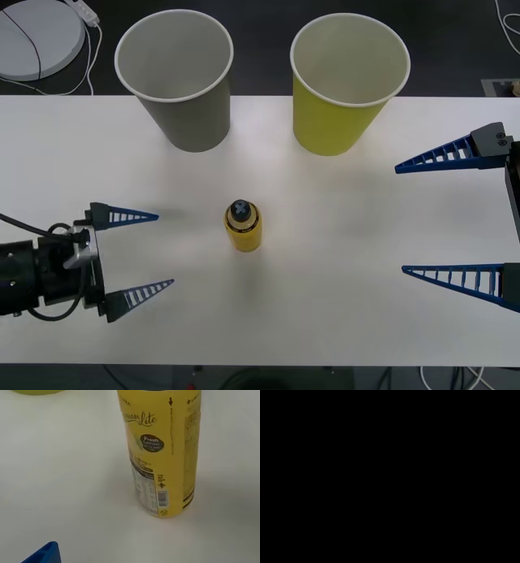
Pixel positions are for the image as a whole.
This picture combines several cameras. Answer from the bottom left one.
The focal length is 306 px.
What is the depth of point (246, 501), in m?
0.337
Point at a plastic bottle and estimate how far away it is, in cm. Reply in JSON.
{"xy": [157, 437], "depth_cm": 22.6}
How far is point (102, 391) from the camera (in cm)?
46.5
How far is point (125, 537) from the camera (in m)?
0.310
